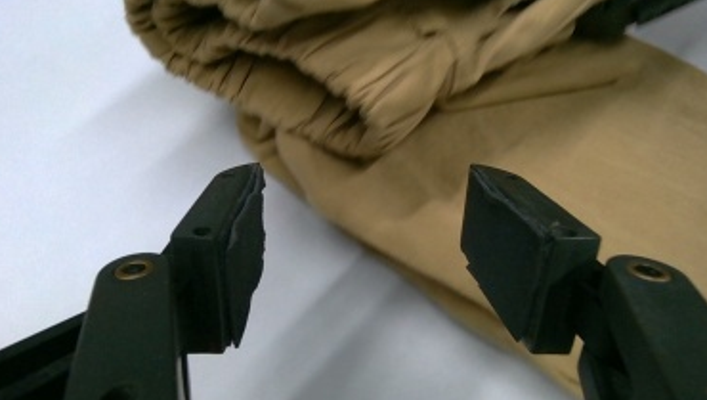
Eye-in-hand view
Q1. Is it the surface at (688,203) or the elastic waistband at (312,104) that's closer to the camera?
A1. The elastic waistband at (312,104).

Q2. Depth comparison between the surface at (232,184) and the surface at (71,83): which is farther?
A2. The surface at (71,83).

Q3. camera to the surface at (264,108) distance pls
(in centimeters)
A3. 14.2 cm.

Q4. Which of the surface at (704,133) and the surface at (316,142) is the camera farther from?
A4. The surface at (704,133).

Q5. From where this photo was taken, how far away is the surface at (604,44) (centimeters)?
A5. 19.2 cm.

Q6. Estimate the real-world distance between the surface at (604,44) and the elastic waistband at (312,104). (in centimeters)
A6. 14.5 cm.

